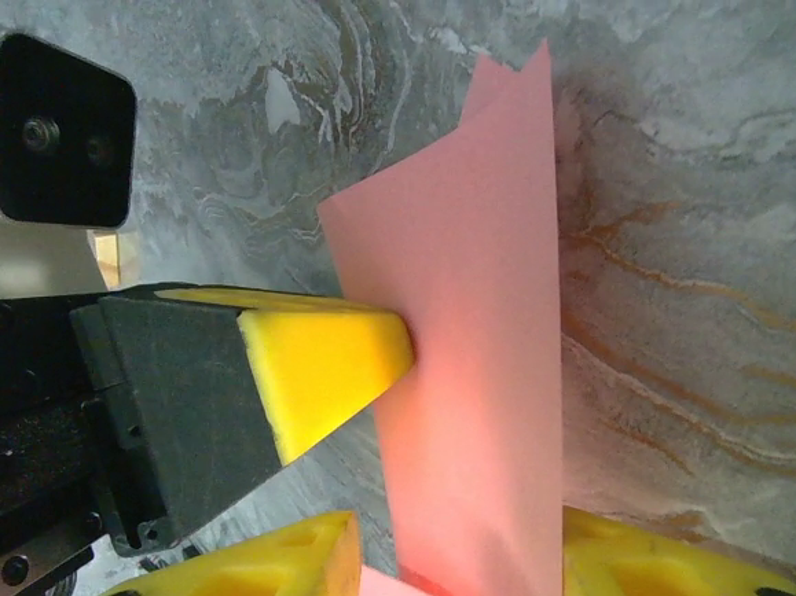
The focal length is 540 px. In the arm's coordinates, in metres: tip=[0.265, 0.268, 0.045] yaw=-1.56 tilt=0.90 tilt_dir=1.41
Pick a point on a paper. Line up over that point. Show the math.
Paper: pixel (444, 239)
Spot straight below the gripper: (538, 482)
Offset right in the image ~ -0.031 m
Offset up in the image ~ 0.045 m
Image right, in the arm's axes = (cos(yaw), sin(yaw)) = (cos(-1.56), sin(-1.56)) = (0.011, -1.000)
Image up, in the arm's axes = (-sin(yaw), cos(yaw)) = (1.000, 0.011)
Move = offset right * image right + offset up * image up = -0.031 * (0.011, -1.000) + 0.045 * (1.000, 0.011) = (0.045, 0.031) m
New position = tip + move = (0.265, 0.268) + (0.045, 0.031) = (0.310, 0.299) m
Distance to move = sqrt(0.045**2 + 0.031**2) = 0.055 m
Lined up before moving (within 0.02 m)? 0.055 >= 0.02, so no
